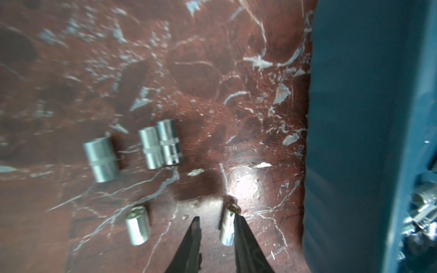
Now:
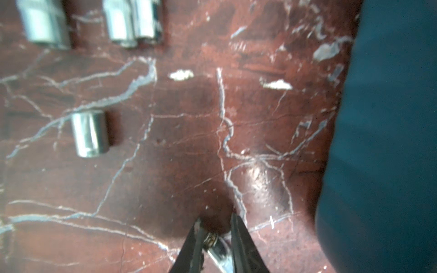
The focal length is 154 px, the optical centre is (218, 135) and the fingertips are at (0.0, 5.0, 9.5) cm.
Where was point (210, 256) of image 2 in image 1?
out of view
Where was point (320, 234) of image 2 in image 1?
[306, 261]
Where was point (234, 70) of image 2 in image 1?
[231, 162]
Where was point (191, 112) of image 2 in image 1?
[204, 194]
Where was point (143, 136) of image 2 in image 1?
[172, 216]
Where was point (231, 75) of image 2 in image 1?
[229, 166]
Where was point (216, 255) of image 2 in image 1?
out of view
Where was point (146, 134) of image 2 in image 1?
[175, 214]
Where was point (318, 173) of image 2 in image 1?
[300, 215]
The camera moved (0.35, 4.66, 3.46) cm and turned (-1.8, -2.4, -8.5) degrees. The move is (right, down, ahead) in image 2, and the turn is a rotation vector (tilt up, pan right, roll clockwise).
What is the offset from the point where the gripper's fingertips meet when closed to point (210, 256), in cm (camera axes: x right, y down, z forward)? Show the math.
Same point in image 1: out of view, so can't triangulate
Depth by eye ≈ 10.3 cm
Right of the camera ≈ -0.5 cm
Down from the camera ≈ 7.6 cm
From the fingertips = (right, down, depth) − fingertips = (-0.5, 7.6, 10.3) − (0.0, 5.0, 9.5) = (-0.5, 2.6, 0.8) cm
Between the fingers? no
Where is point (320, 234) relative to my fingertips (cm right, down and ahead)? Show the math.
Same point in image 1: (306, 261)
Lens distortion: small, but non-square pixels can throw off triangulation
Depth by eye ≈ 8.6 cm
Right of the camera ≈ 5.7 cm
Down from the camera ≈ 5.2 cm
From the fingertips = (right, down, depth) − fingertips = (5.7, 5.2, 8.6) − (0.0, 5.0, 9.5) = (5.7, 0.2, -0.9) cm
Between the fingers? no
